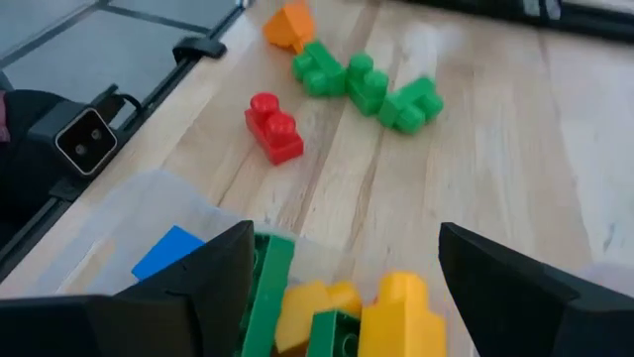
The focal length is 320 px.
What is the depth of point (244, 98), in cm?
34.3
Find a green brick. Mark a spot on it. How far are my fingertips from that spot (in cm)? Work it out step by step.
Where the fingertips would meet: pixel (349, 234), depth ≈ 10.9 cm
Green brick: pixel (335, 327), depth ≈ 15.9 cm
Forward = object depth - fingertip depth = 15.9 - 10.9 = 5.0 cm
Right of the fingertips ≈ -0.2 cm
Down from the fingertips ≈ 5.5 cm
Straight-line distance = sqrt(forward^2 + right^2 + down^2) = sqrt(5.0^2 + (-0.2)^2 + 5.5^2) = 7.4 cm
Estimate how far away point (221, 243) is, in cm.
8.6
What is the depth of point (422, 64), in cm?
40.1
